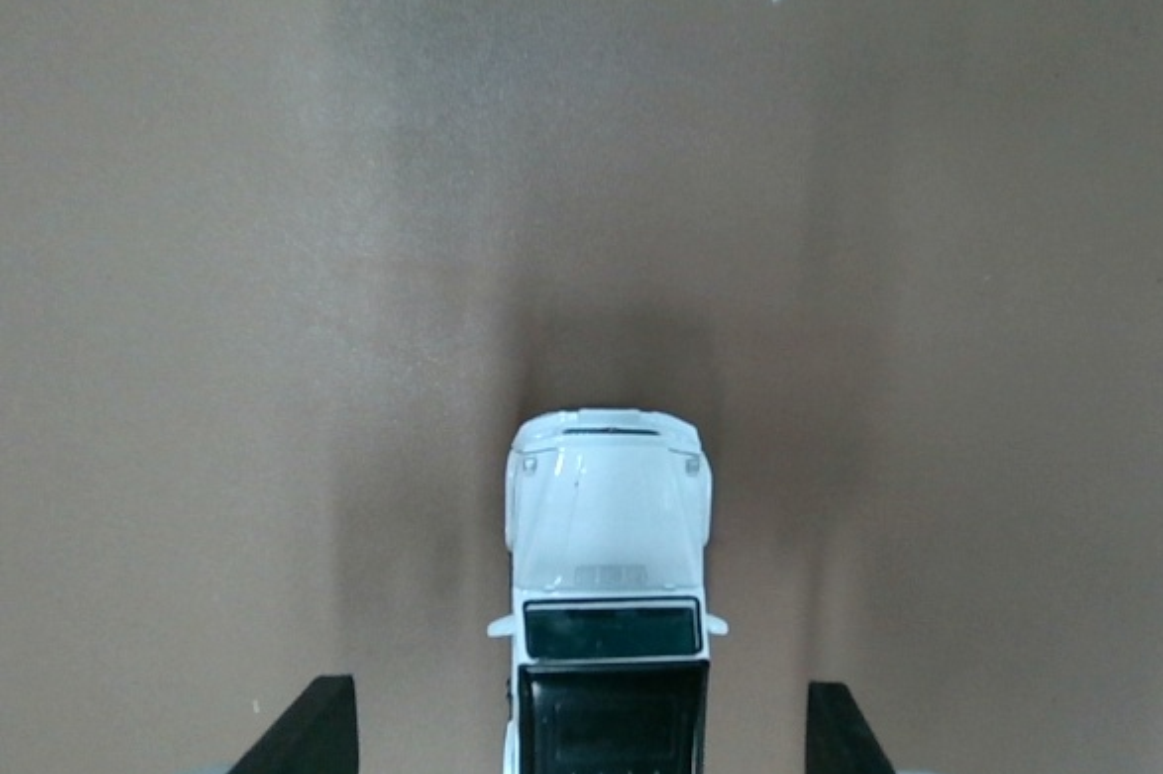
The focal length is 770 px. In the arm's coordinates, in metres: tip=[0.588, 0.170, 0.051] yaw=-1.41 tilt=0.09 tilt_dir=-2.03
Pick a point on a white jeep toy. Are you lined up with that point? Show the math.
White jeep toy: pixel (609, 626)
Spot straight below the gripper: (587, 686)
Error right in the image ~ 0.005 m
Error up in the image ~ 0.010 m
Image right, in the arm's axes = (cos(yaw), sin(yaw)) = (cos(-1.41), sin(-1.41)) = (0.160, -0.987)
Image up, in the arm's axes = (-sin(yaw), cos(yaw)) = (0.987, 0.160)
Move = error right * image right + error up * image up = 0.005 * (0.160, -0.987) + 0.010 * (0.987, 0.160) = (0.011, -0.003) m
Target = tip + move = (0.588, 0.170) + (0.011, -0.003) = (0.599, 0.167) m
Distance to move = sqrt(0.011**2 + (-0.003)**2) = 0.011 m
Lined up (within 0.02 m)? 0.011 < 0.02, so yes
